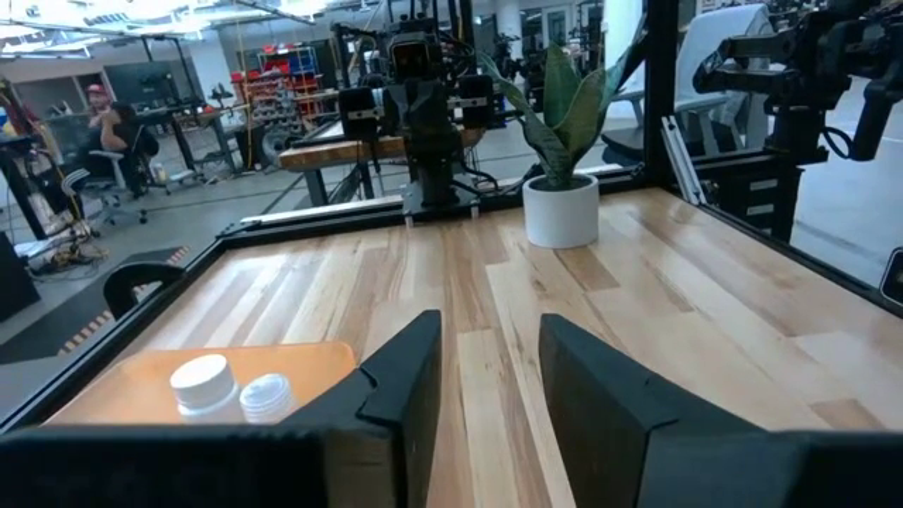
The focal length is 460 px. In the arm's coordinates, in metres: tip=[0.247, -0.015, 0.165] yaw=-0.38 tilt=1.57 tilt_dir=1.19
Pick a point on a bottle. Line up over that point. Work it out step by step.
Bottle: at (202, 380)
Where the gripper would land: below the picture
Error right in the picture ~ -0.200 m
Error up in the picture ~ 0.167 m
Picture right, in the arm's axes = (cos(yaw), sin(yaw)) = (cos(-0.38), sin(-0.38)) = (0.929, -0.371)
Picture up, in the arm's axes = (-sin(yaw), cos(yaw)) = (0.371, 0.929)
Move = error right * picture right + error up * picture up = -0.200 * (0.929, -0.371) + 0.167 * (0.371, 0.929) = (-0.124, 0.229) m
Goal = tip + move = (0.247, -0.015) + (-0.124, 0.229) = (0.123, 0.214) m
Length of the move = sqrt((-0.124)**2 + 0.229**2) = 0.260 m
Lined up before the move (within 0.02 m)? 0.260 >= 0.02, so no
